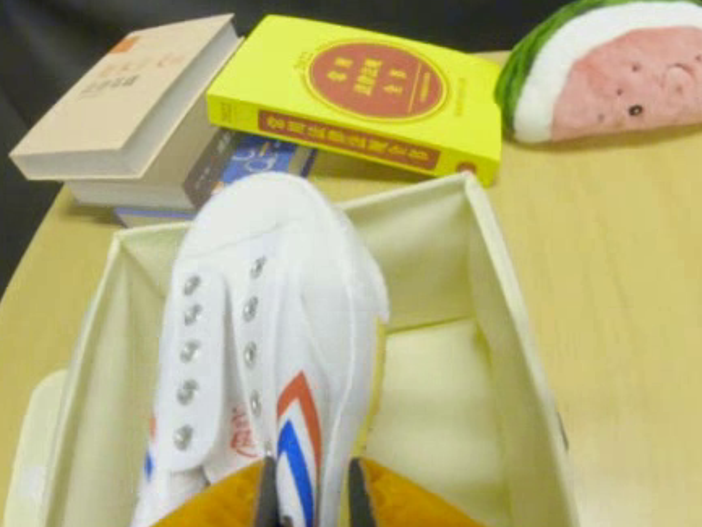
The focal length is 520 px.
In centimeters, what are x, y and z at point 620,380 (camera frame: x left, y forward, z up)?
(-18.4, 31.6, -9.4)

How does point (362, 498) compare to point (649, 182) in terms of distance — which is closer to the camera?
point (362, 498)

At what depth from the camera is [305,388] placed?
149 millimetres

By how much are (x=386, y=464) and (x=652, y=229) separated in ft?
1.01

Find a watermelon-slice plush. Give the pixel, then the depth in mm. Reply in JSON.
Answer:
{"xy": [631, 67], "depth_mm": 396}

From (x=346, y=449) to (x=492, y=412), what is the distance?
19.6 cm

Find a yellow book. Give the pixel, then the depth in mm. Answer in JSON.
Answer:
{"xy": [360, 91], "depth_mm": 446}

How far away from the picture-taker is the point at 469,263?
11.18 inches

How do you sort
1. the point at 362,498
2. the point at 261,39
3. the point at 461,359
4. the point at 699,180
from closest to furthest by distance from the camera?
the point at 362,498, the point at 461,359, the point at 699,180, the point at 261,39

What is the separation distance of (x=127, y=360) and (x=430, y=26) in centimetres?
65.7

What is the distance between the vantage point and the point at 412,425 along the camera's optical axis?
0.32m

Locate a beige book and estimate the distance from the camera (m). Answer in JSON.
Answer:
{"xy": [119, 99], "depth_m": 0.461}

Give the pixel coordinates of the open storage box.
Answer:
(526, 368)

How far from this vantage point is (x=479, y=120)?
0.45m

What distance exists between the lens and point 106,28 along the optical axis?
2.202ft

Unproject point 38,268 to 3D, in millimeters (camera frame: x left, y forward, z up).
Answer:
(346, 507, -11)

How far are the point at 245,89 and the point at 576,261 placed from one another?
0.33 metres

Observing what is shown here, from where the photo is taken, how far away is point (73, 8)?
0.64 m

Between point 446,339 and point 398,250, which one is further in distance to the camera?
point 446,339

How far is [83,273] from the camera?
0.48 m

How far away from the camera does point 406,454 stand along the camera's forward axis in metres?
0.30
